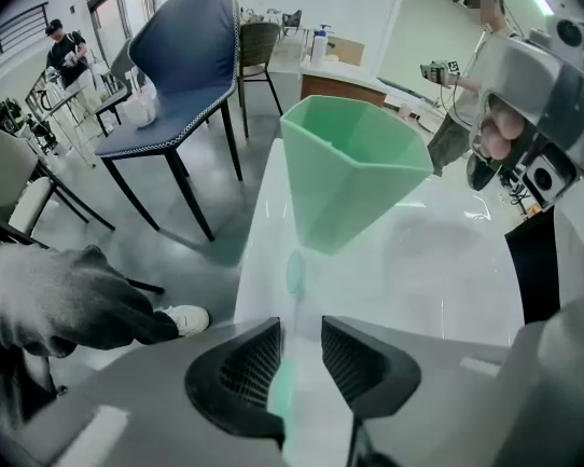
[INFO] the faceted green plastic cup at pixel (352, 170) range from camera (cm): 5.1
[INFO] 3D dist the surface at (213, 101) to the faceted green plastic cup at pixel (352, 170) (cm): 55.4
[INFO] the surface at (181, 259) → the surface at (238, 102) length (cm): 148.1
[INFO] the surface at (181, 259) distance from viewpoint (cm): 60.6
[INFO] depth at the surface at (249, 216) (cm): 72.4
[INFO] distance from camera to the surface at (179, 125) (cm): 31.6
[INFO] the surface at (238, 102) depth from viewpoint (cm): 126.0
